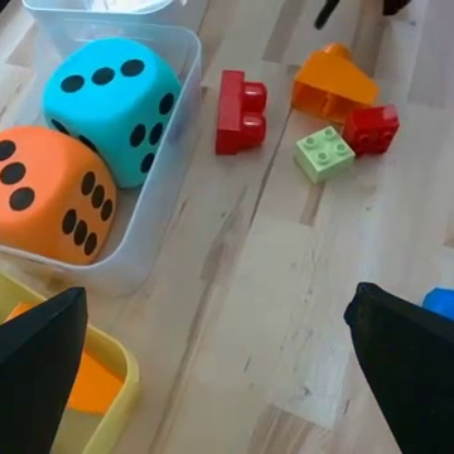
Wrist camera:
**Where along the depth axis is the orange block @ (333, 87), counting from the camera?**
Roughly 316 mm.

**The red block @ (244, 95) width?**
Roughly 36 mm.

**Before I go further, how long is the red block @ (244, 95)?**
Roughly 65 mm.

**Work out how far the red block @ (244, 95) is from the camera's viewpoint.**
Roughly 331 mm.

